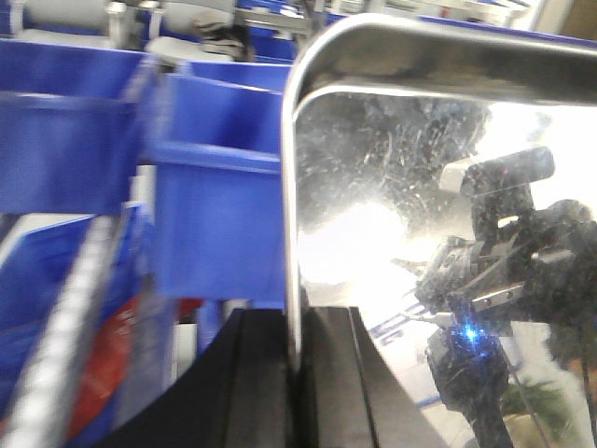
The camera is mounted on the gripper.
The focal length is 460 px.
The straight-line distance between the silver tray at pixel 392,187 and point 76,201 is 61.6 cm.
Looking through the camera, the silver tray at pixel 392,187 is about 16.7 cm away.
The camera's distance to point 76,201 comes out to 67.8 cm.
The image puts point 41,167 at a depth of 64.3 cm.
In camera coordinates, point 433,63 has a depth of 16.6 cm.
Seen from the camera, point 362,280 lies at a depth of 16.5 cm.
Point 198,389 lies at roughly 7.9 cm from the camera.
